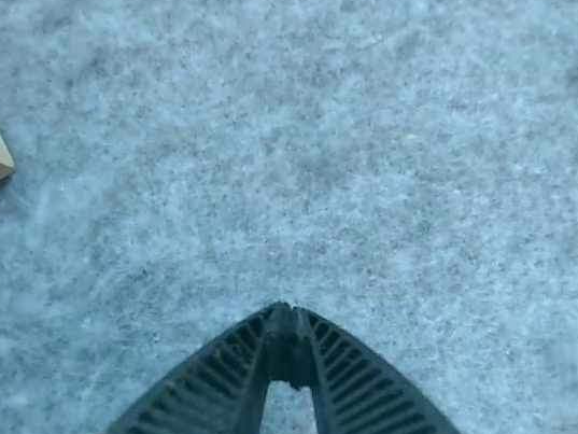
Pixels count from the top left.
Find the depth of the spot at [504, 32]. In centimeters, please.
14.0 cm

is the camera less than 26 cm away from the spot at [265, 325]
yep

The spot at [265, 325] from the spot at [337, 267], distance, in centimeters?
3.1 cm

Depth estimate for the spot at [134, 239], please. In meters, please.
0.142 m

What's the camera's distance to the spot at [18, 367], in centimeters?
14.0 cm

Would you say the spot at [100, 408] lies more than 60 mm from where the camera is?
yep

